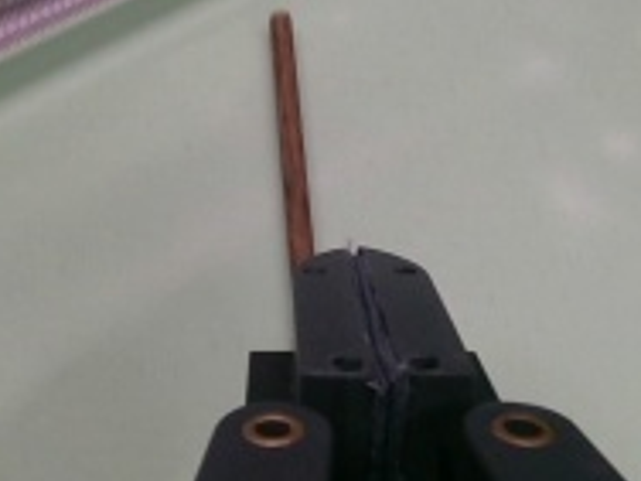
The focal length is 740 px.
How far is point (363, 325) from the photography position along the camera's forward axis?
0.088 m

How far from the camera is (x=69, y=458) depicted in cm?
14.6

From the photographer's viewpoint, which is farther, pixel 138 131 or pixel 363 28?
pixel 363 28

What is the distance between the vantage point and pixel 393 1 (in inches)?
9.22

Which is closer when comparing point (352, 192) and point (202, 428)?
point (202, 428)

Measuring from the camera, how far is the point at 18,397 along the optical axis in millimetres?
153

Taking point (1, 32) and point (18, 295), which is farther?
point (1, 32)

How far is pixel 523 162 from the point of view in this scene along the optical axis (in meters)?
0.200

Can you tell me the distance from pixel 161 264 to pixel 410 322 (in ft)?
0.328

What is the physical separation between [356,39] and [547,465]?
0.175 meters

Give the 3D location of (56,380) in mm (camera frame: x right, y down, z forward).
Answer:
(-57, 30, 156)

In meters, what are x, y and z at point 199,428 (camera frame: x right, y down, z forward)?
(-0.025, 0.039, 0.152)

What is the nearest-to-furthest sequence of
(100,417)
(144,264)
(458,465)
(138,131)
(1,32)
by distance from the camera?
(458,465) < (100,417) < (144,264) < (138,131) < (1,32)

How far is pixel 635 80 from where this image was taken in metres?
0.221

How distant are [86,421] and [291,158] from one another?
0.083m

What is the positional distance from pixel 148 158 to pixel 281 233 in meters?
0.042

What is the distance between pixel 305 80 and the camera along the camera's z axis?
212 millimetres

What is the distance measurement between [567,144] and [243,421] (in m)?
0.157

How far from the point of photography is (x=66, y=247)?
0.575 ft

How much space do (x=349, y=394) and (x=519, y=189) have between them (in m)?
0.129

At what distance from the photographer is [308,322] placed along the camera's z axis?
88 millimetres

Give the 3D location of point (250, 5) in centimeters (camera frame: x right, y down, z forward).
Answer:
(-2.2, -7.2, 22.9)

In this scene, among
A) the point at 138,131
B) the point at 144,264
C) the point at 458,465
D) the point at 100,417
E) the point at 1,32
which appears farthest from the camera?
the point at 1,32
